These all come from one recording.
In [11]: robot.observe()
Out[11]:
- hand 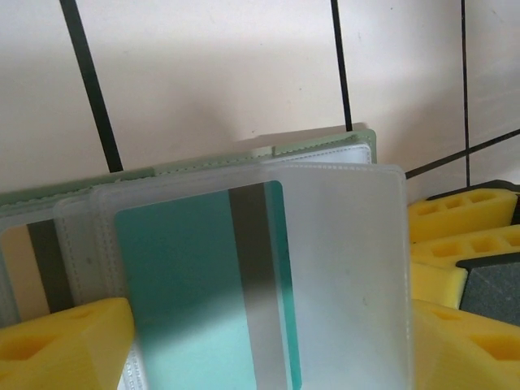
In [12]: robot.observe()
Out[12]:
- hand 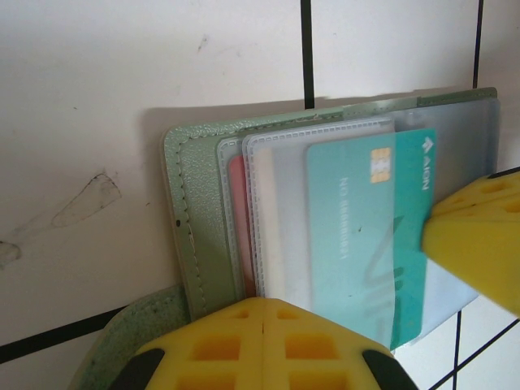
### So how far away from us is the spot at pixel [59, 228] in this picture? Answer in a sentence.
It's 69 millimetres away.

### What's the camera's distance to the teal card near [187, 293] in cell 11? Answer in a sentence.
That's 101 millimetres.

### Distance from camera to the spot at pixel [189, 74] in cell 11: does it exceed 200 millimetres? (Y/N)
N.

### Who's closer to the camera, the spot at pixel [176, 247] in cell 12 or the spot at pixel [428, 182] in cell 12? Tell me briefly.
Should be the spot at pixel [176, 247] in cell 12.

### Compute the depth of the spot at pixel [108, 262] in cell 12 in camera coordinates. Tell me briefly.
Roughly 76 millimetres from the viewpoint.

